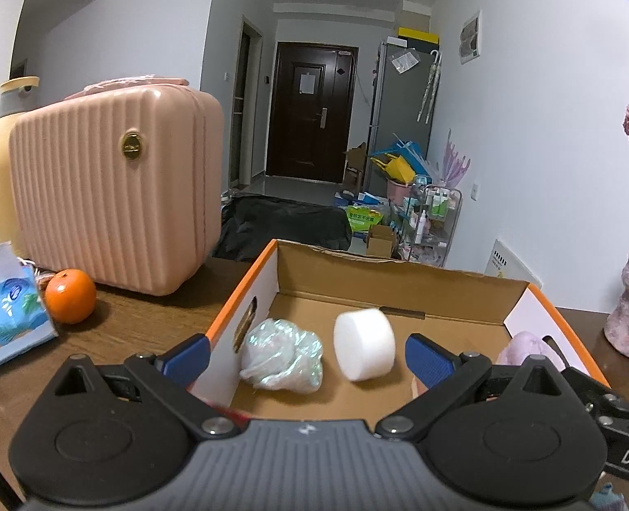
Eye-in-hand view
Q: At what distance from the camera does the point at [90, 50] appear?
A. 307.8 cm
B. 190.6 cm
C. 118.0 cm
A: B.
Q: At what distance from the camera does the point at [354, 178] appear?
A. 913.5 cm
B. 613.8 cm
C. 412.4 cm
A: C.
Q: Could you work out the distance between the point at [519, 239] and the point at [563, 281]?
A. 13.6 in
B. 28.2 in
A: A.
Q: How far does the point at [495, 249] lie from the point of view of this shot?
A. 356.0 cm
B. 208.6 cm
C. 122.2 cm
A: C.
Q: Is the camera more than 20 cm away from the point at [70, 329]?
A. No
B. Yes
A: B.
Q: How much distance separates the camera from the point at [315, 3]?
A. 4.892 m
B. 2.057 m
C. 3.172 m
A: C.
